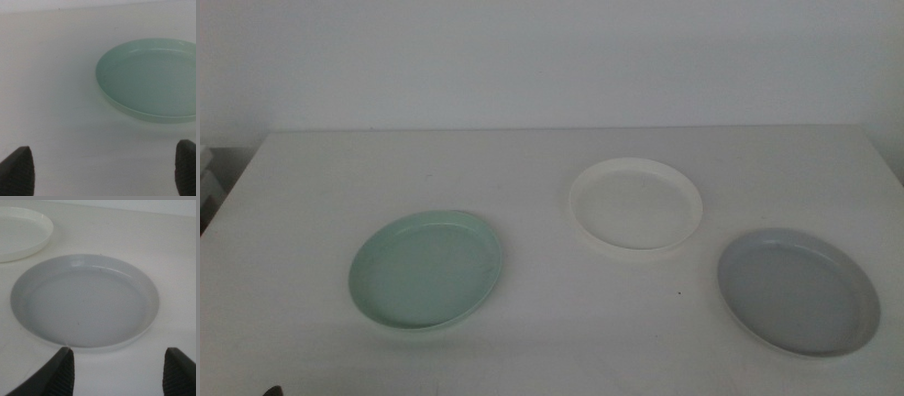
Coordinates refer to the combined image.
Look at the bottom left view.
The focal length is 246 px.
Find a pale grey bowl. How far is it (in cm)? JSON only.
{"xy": [84, 300], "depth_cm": 33.1}
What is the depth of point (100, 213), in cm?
55.6
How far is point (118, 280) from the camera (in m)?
0.37
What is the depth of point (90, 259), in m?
0.40
